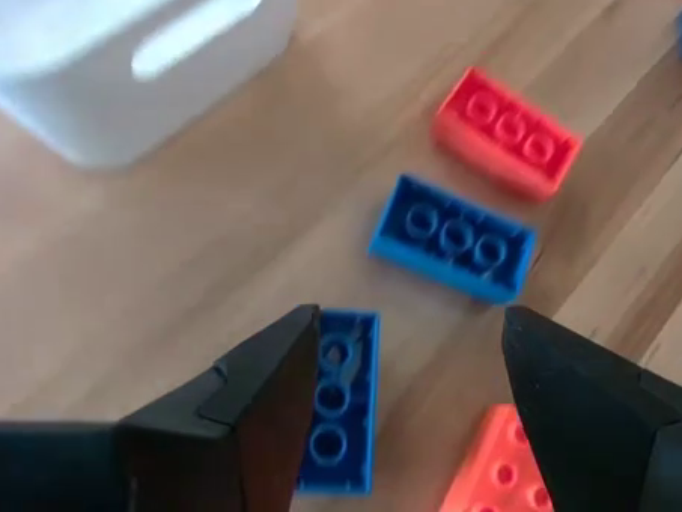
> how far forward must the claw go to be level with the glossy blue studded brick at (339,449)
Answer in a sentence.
The glossy blue studded brick at (339,449) lies ahead of the gripper tips, along the gripper axis, by 4.2 cm.
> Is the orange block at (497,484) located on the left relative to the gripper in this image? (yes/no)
No.
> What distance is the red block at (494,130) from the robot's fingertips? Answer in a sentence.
The gap from the gripper tips to the red block at (494,130) is around 14.1 cm.
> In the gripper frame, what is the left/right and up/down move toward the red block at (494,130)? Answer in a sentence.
In the end effector's frame, pointing the fingers straight at the red block at (494,130) calls for a shift of 4.4 cm right and 2.9 cm up.
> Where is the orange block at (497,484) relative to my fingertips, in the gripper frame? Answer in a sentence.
In the gripper frame, the offset from the fingertips to the orange block at (497,484) is 3.5 cm right, 8.8 cm down and 4.2 cm forward.
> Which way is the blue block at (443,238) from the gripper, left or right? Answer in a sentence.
To bring the tool in line with the blue block at (443,238), nudge it right.
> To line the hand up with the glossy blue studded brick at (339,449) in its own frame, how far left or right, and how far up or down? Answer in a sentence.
To line the gripper up with the glossy blue studded brick at (339,449) in its own frame, it should move 2.3 cm left and 7.3 cm down.
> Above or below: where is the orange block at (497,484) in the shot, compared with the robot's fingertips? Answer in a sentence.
In the shot, the orange block at (497,484) is below the robot's fingertips.
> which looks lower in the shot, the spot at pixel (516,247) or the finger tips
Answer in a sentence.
In the shot, the finger tips appear lower than the spot at pixel (516,247).
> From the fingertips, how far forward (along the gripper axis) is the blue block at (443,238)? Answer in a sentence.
Measured along the approach axis, the fingertips are short of the blue block at (443,238) by 9.3 cm.
